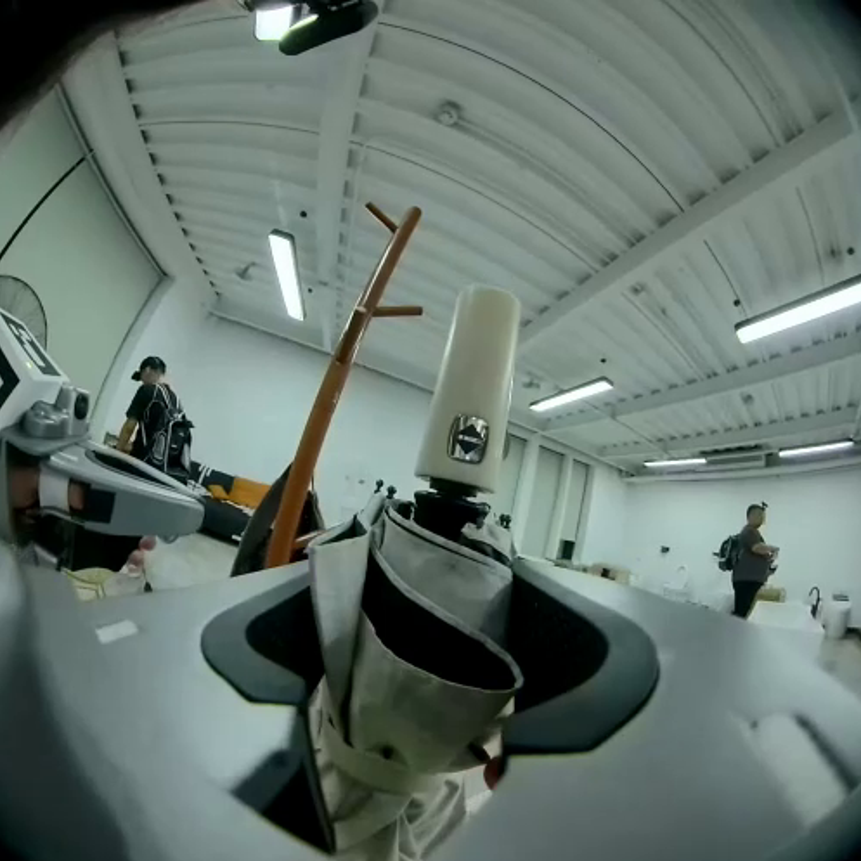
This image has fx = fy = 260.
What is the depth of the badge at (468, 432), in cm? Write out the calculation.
Real size ≈ 1.9 cm
Edges: (465, 461), (471, 416)
Size in pixels = sqrt((471 - 465)^2 + (461 - 416)^2) = 45 px
Depth = focal length * real size / size in pixels = 260 * 1.9 / 45 = 11.0 cm
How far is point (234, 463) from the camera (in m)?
2.881
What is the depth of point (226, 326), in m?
3.046
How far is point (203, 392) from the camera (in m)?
2.833
